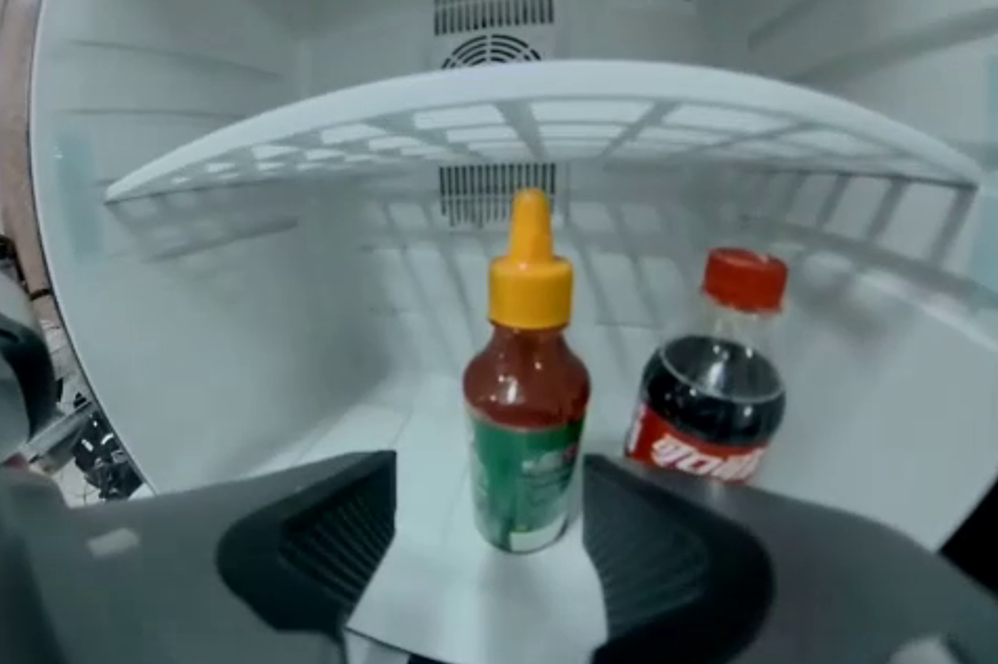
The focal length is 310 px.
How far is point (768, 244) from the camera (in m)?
0.145
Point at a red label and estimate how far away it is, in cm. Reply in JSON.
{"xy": [653, 443], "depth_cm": 11.1}
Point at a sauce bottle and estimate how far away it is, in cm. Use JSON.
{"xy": [527, 386], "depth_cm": 11.3}
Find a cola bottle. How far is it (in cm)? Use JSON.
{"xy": [713, 390], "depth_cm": 9.7}
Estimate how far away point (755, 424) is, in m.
0.088
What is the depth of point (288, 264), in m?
0.243
